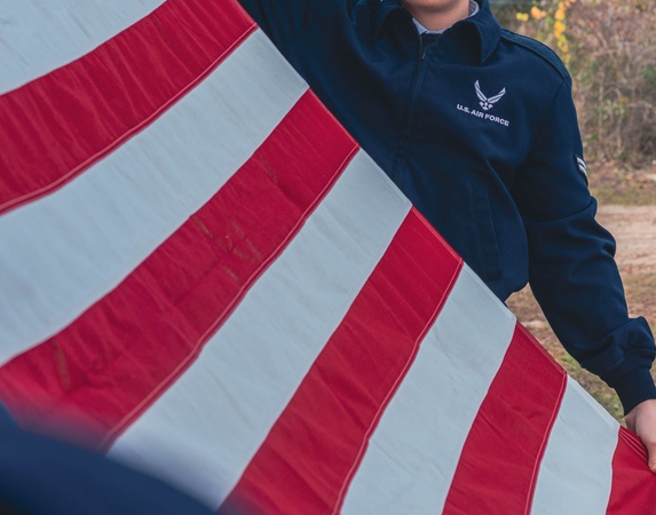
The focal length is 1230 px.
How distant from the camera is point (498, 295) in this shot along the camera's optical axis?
242cm

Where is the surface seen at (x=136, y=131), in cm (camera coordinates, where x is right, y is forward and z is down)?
(-29, 184, -19)

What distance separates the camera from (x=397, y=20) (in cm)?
245

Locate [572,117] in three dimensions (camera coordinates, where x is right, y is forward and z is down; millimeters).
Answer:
(492, 2463, -282)

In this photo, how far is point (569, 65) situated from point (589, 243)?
937cm

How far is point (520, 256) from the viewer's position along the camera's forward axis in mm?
2423

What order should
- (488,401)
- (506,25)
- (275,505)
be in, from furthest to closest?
(506,25)
(488,401)
(275,505)

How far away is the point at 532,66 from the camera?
2.44 meters

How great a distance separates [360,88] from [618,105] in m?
8.79

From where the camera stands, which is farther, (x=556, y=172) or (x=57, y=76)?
(x=556, y=172)

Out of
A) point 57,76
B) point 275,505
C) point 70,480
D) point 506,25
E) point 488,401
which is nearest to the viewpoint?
point 70,480

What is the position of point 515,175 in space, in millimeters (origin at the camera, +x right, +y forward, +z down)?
(374, 2449, -163)

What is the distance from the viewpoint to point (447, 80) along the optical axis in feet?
7.83

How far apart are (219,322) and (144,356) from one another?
19 cm

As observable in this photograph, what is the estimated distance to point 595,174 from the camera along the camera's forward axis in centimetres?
1029

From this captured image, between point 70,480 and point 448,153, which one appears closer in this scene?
point 70,480

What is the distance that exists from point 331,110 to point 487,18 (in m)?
0.36

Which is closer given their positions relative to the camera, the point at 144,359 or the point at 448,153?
the point at 144,359

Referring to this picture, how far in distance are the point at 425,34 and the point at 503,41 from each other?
0.60ft

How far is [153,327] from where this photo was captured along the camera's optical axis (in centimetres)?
155

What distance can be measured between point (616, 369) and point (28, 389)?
142 centimetres

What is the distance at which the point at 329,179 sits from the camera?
7.23ft

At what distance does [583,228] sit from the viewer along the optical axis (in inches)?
94.6
